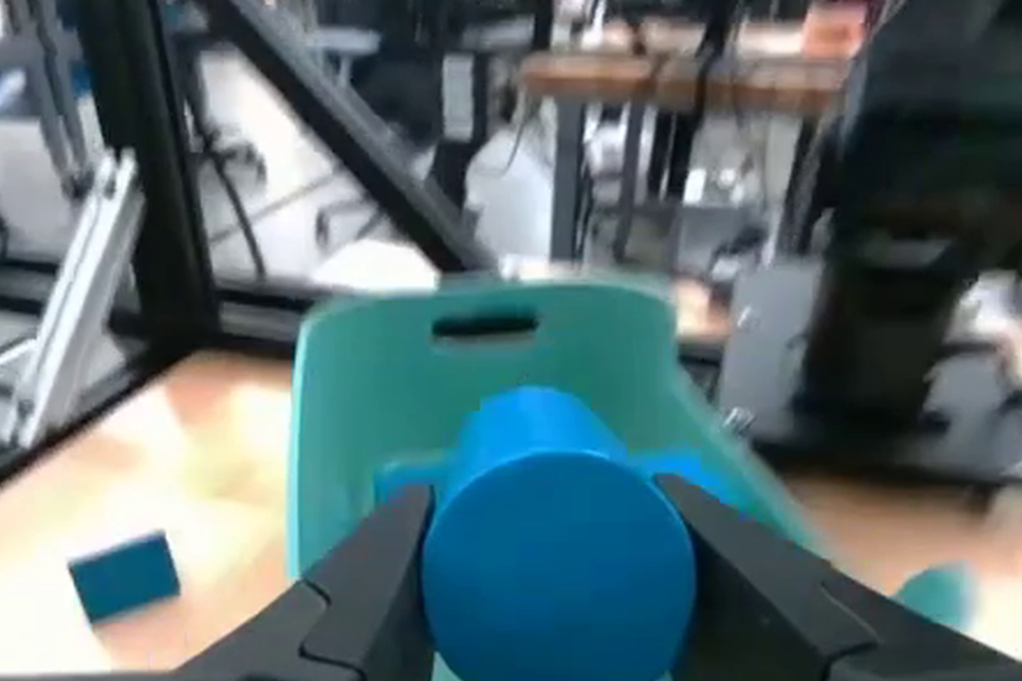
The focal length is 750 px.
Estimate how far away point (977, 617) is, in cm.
24.9
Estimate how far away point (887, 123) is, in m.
0.257
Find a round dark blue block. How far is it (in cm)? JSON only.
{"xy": [559, 564], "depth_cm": 8.0}
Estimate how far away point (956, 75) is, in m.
0.246
